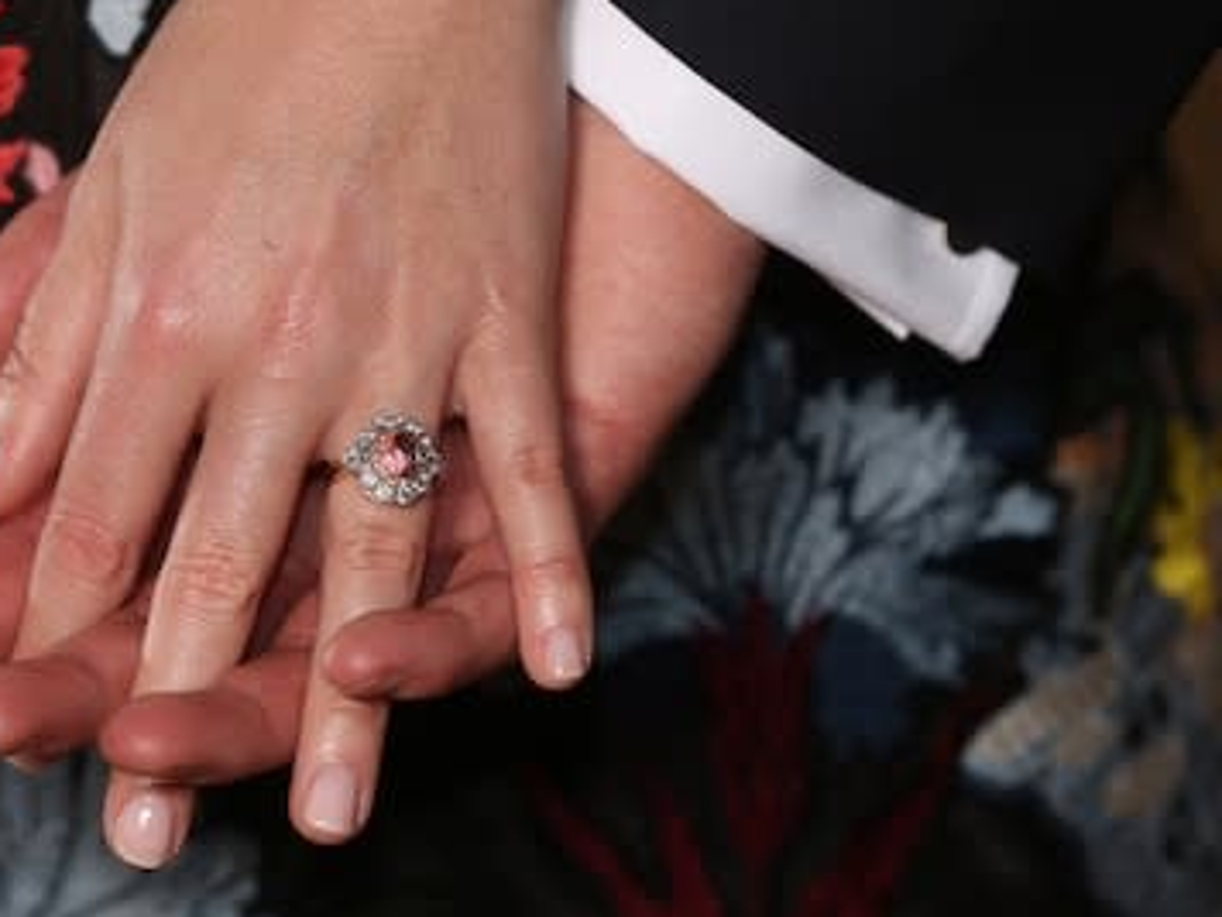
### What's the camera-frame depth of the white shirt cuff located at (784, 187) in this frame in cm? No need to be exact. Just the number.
51

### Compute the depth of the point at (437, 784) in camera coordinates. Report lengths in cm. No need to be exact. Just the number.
50

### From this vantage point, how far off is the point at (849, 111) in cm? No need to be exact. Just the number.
50

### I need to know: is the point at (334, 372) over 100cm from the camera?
no

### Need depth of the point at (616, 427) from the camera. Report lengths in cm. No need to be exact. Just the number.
51

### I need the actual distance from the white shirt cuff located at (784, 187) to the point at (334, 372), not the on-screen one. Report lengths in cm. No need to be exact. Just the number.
9

